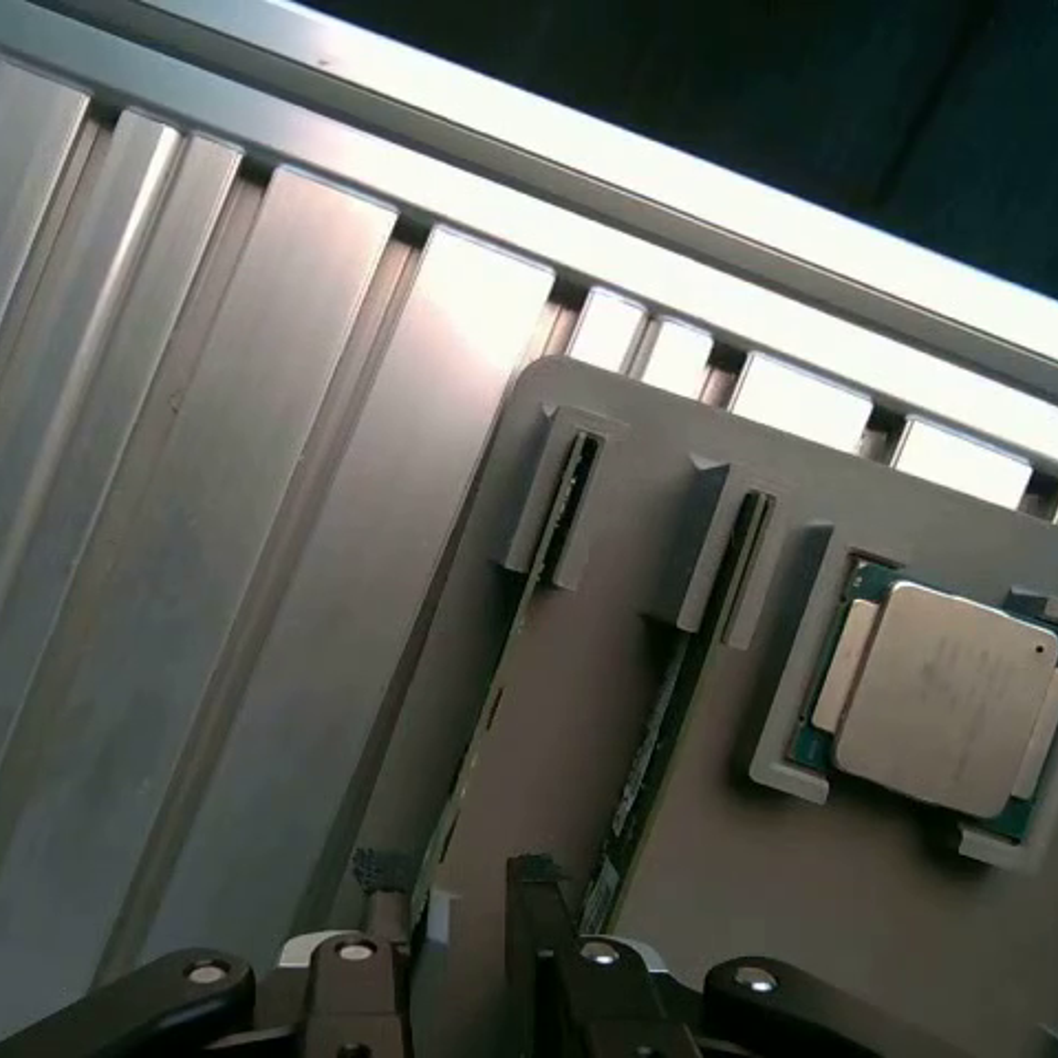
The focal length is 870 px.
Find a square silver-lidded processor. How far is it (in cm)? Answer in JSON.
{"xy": [944, 706], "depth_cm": 17.9}
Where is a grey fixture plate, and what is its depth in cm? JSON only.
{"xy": [856, 891], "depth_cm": 19.3}
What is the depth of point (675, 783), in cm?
19.4
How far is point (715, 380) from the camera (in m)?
0.205
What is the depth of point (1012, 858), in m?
0.182
